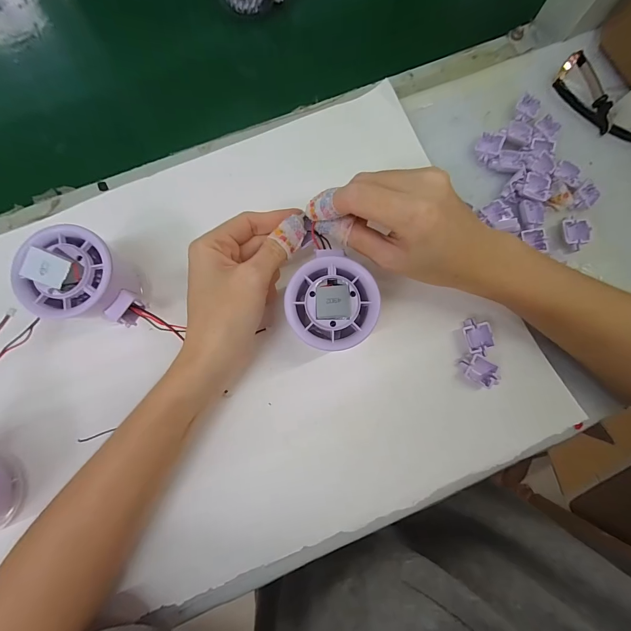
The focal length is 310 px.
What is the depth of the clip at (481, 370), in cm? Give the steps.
Endpoints: (459, 368), (498, 368)
True size ≈ 2.9 cm
Size in the image = 498 - 459 = 39 px
Distance from the camera = focal length × true size / size in the image = 310 × 2.9 / 39 = 23.1 cm
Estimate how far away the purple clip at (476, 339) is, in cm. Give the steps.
Endpoints: (472, 318), (472, 354)
True size ≈ 2.7 cm
Size in the image = 354 - 318 = 36 px
Distance from the camera = focal length × true size / size in the image = 310 × 2.7 / 36 = 23.2 cm
